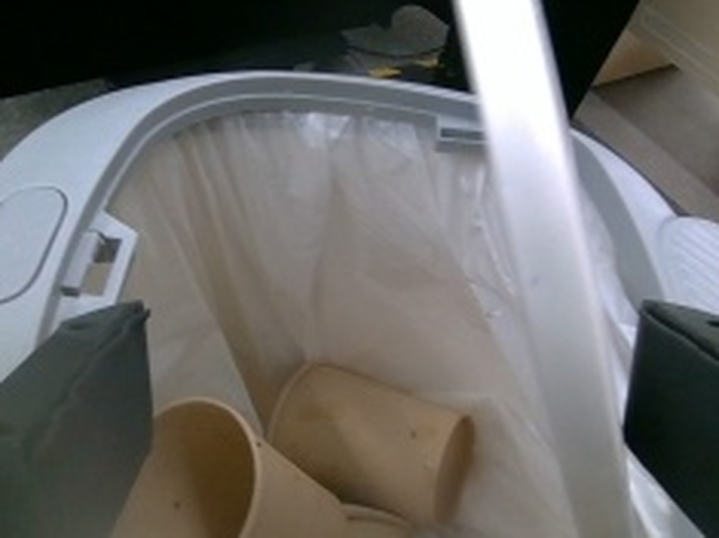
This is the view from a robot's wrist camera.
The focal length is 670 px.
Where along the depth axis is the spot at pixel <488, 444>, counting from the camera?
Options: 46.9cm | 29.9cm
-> 29.9cm
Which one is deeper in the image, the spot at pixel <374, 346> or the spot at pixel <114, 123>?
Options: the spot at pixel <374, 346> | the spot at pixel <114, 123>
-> the spot at pixel <374, 346>
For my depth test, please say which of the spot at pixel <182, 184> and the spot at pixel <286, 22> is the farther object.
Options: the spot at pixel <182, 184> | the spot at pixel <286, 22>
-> the spot at pixel <286, 22>
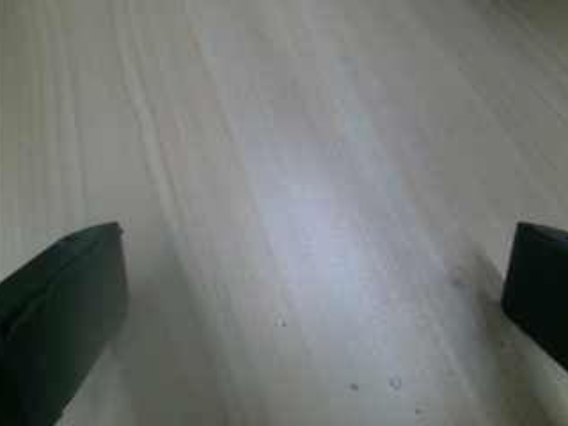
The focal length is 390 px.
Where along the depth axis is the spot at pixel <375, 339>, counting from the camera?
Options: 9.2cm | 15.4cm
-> 9.2cm
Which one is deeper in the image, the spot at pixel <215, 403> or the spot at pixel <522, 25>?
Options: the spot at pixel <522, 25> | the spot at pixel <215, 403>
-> the spot at pixel <522, 25>
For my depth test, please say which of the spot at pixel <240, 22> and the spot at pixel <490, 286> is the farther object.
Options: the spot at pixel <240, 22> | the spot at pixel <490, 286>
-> the spot at pixel <240, 22>
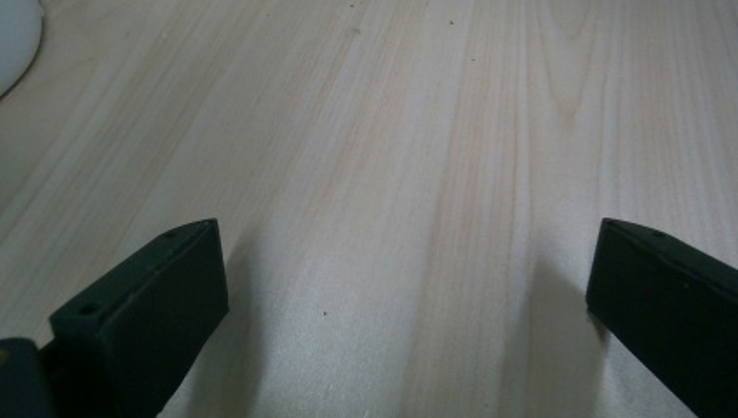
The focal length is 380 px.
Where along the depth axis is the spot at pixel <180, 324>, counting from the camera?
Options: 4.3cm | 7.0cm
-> 7.0cm
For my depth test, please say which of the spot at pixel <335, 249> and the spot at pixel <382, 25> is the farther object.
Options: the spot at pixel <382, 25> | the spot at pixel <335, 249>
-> the spot at pixel <382, 25>
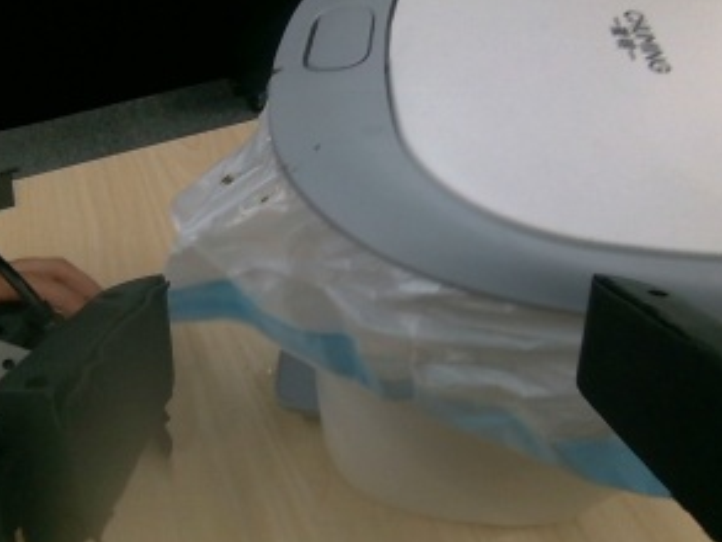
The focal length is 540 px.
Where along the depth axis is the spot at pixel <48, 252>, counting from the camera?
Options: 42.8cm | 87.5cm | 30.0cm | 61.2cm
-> 42.8cm
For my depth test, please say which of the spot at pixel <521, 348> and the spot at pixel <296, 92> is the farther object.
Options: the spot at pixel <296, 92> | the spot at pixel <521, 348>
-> the spot at pixel <296, 92>
